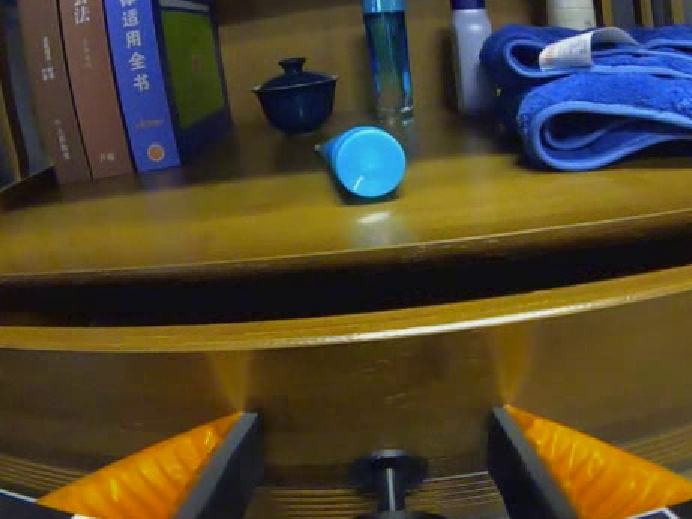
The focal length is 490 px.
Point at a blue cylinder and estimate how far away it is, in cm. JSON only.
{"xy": [362, 159], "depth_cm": 20.7}
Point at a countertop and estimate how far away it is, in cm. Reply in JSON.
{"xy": [180, 227], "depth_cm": 21.5}
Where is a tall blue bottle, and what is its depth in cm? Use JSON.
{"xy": [388, 45], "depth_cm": 38.4}
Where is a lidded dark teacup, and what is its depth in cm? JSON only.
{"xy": [294, 96], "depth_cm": 37.6}
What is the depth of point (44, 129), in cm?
33.0
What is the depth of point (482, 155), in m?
0.276
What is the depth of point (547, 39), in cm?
25.4
